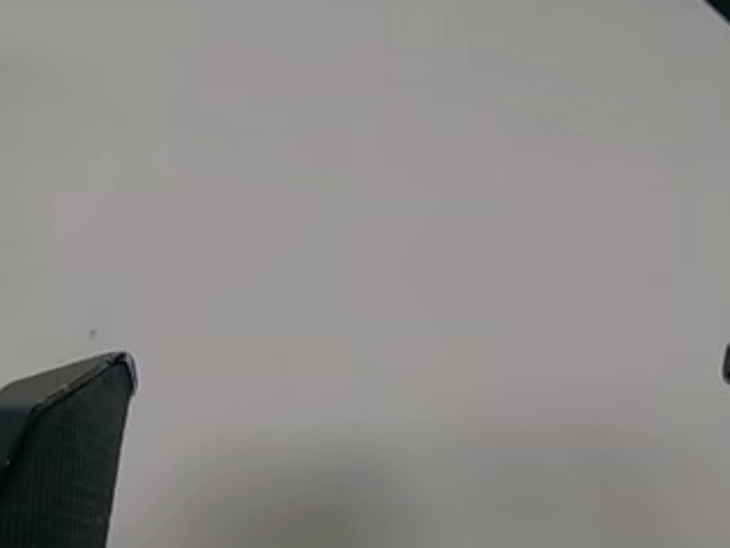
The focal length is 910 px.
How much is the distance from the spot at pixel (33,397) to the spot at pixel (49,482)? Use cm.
0.8
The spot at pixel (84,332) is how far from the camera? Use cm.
16.7
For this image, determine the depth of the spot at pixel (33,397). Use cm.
7.9
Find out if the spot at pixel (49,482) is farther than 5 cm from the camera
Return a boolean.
true
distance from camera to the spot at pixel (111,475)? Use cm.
9.6
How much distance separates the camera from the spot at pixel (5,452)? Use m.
0.070
